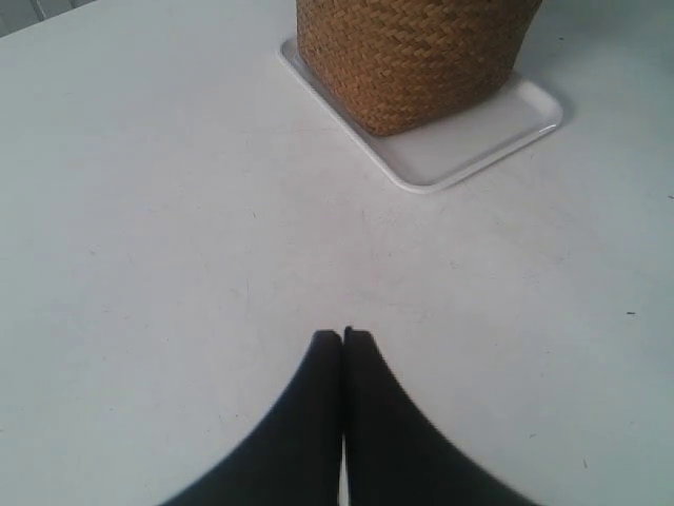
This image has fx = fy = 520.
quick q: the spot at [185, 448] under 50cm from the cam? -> Yes
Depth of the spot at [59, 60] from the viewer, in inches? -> ~22.4in
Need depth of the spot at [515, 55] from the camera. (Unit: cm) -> ~48.1cm
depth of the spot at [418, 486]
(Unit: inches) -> ~2.5in
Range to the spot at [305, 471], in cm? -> ~6.6cm
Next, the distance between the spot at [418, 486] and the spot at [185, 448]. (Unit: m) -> ~0.299m
